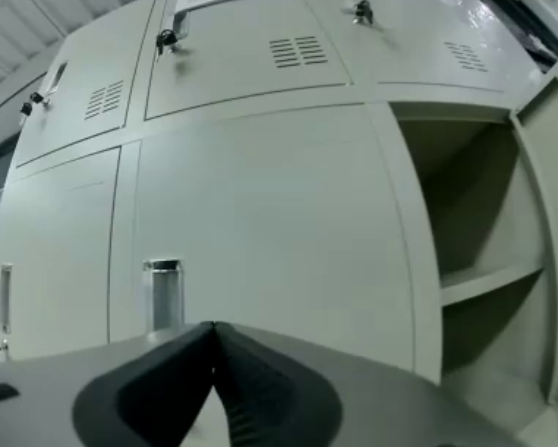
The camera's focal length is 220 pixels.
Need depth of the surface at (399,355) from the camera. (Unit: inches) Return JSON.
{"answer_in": 7.1}
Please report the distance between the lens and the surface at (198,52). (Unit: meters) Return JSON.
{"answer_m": 0.256}
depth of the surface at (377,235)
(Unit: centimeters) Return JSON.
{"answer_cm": 20.2}
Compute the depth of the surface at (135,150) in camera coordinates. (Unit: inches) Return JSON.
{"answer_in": 8.5}
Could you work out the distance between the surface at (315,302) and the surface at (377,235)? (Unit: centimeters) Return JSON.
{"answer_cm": 8.0}
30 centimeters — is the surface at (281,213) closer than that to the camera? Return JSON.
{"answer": true}
